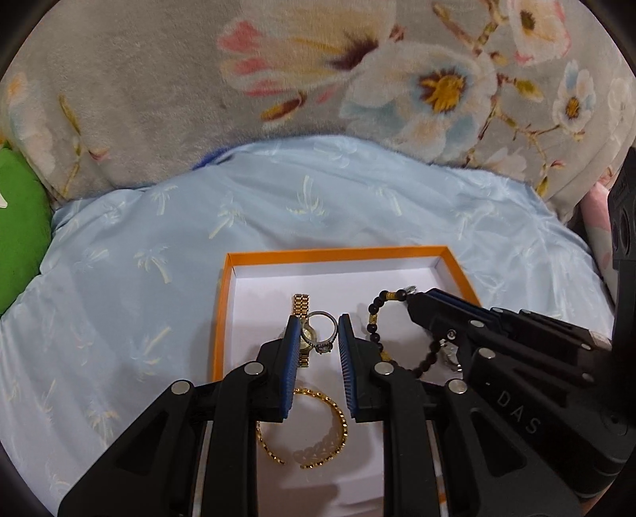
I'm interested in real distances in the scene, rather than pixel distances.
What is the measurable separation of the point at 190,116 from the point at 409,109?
0.864 ft

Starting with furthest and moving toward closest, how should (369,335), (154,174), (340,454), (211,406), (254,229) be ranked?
1. (154,174)
2. (254,229)
3. (369,335)
4. (340,454)
5. (211,406)

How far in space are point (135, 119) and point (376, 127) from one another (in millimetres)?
300

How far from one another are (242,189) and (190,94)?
0.131 meters

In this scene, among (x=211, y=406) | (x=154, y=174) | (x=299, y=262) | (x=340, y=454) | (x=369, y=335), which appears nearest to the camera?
(x=211, y=406)

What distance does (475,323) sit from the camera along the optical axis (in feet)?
0.302

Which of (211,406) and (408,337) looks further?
(408,337)

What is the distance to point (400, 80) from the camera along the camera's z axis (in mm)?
214

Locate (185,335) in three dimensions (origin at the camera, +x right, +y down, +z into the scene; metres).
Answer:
(-0.102, 0.059, 0.162)

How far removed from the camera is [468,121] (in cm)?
25.8

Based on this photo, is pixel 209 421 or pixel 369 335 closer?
pixel 209 421

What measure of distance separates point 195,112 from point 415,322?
29.8cm

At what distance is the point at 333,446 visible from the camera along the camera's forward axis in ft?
0.401

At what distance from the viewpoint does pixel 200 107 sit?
215mm

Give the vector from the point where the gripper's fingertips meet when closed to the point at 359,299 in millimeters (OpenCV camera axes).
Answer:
(35, 0, 73)

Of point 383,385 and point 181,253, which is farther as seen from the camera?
point 181,253

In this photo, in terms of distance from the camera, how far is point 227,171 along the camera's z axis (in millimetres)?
262

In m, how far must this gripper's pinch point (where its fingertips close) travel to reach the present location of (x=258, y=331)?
0.067

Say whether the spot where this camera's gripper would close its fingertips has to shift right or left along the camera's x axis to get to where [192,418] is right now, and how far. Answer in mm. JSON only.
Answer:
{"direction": "left", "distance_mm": 39}

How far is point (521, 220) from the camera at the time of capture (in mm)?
274

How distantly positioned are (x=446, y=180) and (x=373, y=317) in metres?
0.228

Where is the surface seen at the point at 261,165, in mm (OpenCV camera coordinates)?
(-64, -104, 256)

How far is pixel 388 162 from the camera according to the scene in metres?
0.274

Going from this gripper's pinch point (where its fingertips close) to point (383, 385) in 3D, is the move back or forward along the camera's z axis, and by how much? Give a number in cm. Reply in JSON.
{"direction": "back", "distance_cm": 6.0}

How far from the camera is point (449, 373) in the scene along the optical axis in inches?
6.29

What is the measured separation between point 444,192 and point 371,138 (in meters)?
0.117

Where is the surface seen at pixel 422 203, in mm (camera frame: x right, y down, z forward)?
(118, -62, 254)
